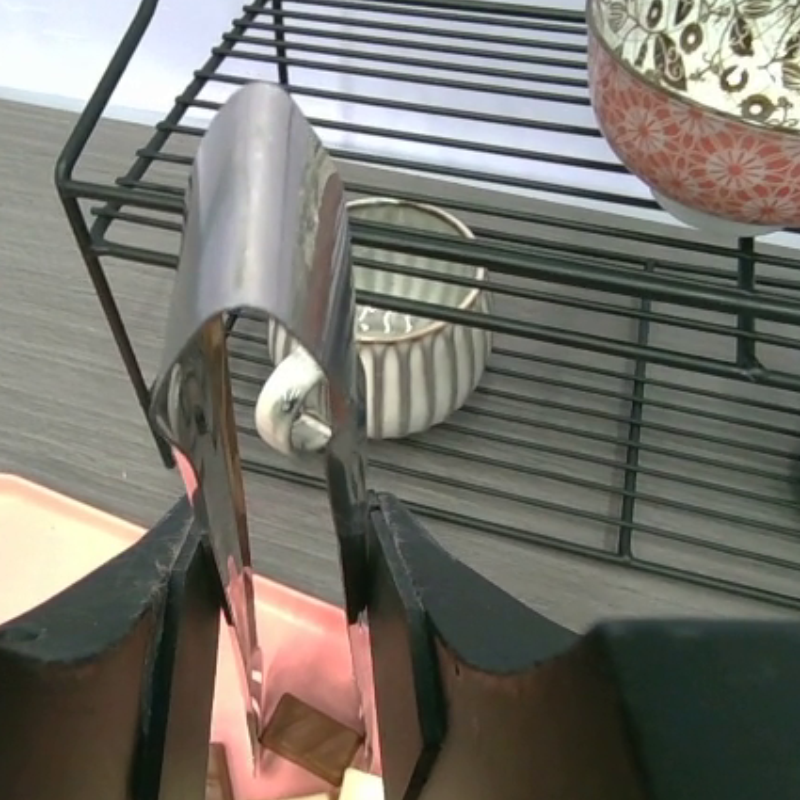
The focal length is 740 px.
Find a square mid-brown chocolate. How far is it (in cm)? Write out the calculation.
Location: (300, 733)
Edges: (272, 717), (351, 761)
Size in the image = √((351 - 272)² + (761 - 717)²) = 90 px
True size ≈ 3.3 cm
Distance from the camera = focal length · true size / size in the image = 740 · 3.3 / 90 = 27.1 cm
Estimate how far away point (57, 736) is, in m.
0.051
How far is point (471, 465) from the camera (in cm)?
34.9
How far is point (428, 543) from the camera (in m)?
0.106
